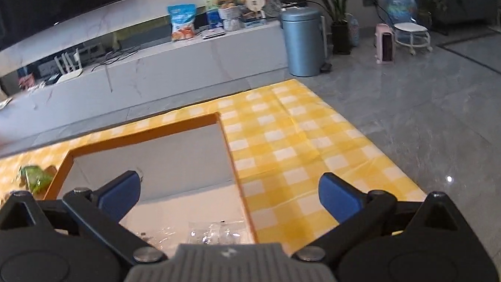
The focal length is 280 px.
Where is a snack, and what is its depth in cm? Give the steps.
Location: (182, 14)
Endpoints: (171, 23), (194, 20)
Apparent size = sqrt((194 - 171)^2 + (23 - 20)^2) = 23 px
Real size ≈ 15.1 cm
Distance = focal length * real size / apparent size = 280 * 15.1 / 23 = 183.8 cm
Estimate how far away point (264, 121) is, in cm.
50.1
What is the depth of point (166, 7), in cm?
174.9
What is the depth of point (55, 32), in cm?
165.8
